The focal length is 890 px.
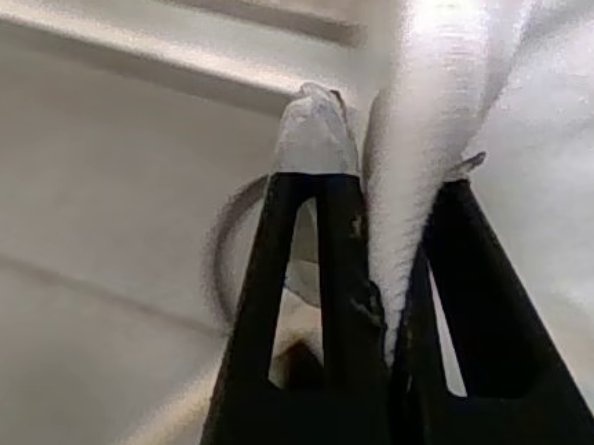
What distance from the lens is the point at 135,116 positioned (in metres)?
0.979

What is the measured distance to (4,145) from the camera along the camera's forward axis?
3.263ft

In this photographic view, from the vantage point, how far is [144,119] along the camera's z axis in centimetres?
97.6

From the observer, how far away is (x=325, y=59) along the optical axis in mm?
840

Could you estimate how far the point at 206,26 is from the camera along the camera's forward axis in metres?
0.862

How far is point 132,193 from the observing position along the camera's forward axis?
3.131ft

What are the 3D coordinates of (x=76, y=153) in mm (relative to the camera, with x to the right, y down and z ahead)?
(-244, -77, 978)

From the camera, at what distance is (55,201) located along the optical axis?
3.168ft

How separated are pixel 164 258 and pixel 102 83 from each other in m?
0.221

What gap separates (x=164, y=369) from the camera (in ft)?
2.940

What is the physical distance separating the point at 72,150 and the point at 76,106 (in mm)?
53

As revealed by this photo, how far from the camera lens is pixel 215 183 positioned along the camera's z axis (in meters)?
0.949

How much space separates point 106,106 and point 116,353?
0.274m

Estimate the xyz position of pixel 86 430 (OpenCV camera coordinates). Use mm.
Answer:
(-207, 202, 888)

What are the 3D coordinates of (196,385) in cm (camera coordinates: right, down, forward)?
(-10.1, 16.0, 90.1)
